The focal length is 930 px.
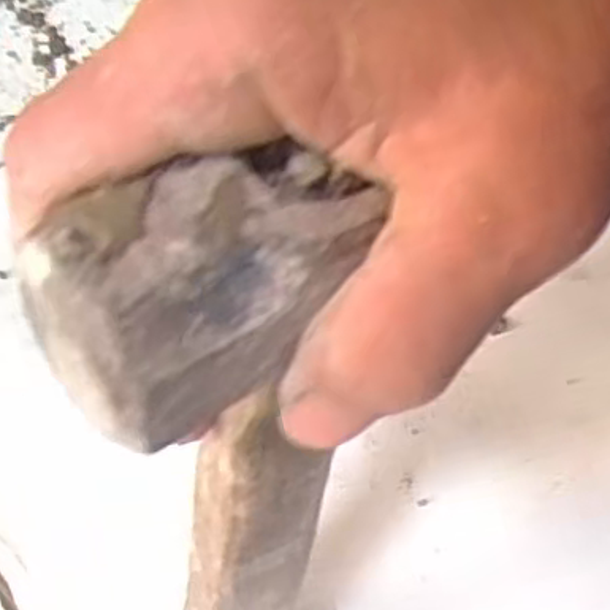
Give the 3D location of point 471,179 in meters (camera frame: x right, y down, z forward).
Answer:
(0.023, -0.017, 0.128)

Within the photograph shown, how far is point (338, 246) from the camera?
14.2 cm

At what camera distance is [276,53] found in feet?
0.428

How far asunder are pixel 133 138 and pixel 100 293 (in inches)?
0.98

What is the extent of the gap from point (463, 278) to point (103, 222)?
0.054m

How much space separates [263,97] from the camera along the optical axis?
0.442ft

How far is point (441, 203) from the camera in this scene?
0.431 feet

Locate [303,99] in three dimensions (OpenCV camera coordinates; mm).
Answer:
(0, -30, 135)

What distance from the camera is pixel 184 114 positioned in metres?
0.137

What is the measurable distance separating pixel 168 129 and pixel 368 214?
33 millimetres

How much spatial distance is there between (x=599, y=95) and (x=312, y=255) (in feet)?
0.153

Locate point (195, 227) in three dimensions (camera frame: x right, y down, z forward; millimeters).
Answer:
(-17, -12, 141)

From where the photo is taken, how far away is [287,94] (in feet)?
0.441

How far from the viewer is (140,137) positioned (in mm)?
139

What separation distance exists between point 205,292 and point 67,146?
31 mm

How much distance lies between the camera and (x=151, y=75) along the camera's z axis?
0.135m

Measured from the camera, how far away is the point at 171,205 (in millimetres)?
142

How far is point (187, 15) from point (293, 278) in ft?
0.134
